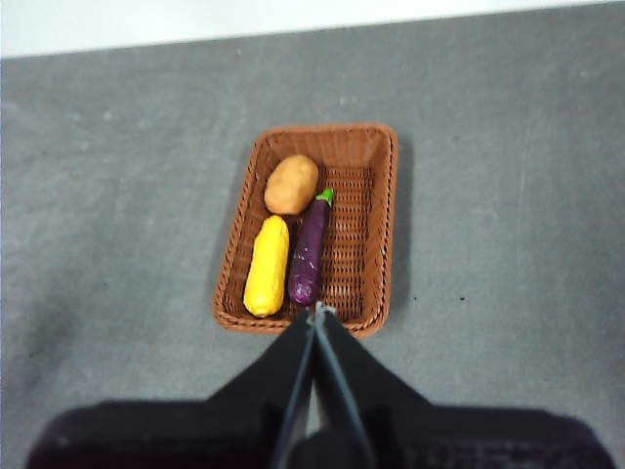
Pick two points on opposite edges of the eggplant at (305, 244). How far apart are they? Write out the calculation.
Real size ≈ 3.1 cm
Opposite edges: (296, 243), (322, 248)
Size in pixels = √((322 - 296)² + (248 - 243)²) = 26 px
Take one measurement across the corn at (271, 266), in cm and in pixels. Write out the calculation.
Real size ≈ 4.0 cm
Opposite edges: (251, 263), (285, 269)
Size in pixels = √((285 - 251)² + (269 - 263)²) = 35 px
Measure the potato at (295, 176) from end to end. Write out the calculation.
Real size ≈ 8.2 cm
Opposite edges: (277, 213), (306, 157)
Size in pixels = √((306 - 277)² + (213 - 157)²) = 63 px
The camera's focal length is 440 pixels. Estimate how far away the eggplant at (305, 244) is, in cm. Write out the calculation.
Distance = focal length × real size / size in pixels = 440 × 3.1 / 26 = 52.5 cm
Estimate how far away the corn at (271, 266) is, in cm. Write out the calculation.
Distance = focal length × real size / size in pixels = 440 × 4.0 / 35 = 50.3 cm
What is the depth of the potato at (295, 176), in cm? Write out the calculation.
Distance = focal length × real size / size in pixels = 440 × 8.2 / 63 = 57.3 cm
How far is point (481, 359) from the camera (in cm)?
46.7
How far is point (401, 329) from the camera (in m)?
0.496
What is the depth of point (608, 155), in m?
0.563
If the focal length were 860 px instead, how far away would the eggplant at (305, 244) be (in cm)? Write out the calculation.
Distance = focal length × real size / size in pixels = 860 × 3.1 / 26 = 102.5 cm
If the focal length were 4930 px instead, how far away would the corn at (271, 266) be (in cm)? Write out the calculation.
Distance = focal length × real size / size in pixels = 4930 × 4.0 / 35 = 563.4 cm
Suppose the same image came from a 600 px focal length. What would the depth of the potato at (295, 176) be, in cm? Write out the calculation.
Distance = focal length × real size / size in pixels = 600 × 8.2 / 63 = 78.1 cm
